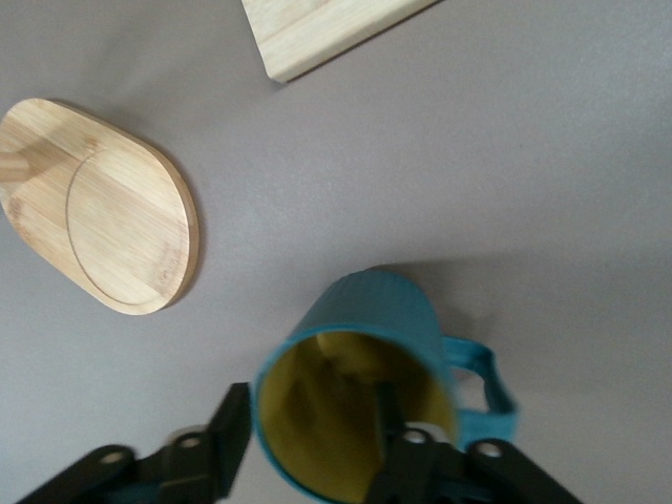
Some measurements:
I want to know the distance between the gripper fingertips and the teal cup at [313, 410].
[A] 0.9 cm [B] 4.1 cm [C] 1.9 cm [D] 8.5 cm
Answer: [B] 4.1 cm
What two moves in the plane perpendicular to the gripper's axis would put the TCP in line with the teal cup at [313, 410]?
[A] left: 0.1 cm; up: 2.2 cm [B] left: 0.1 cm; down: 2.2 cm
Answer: [B] left: 0.1 cm; down: 2.2 cm
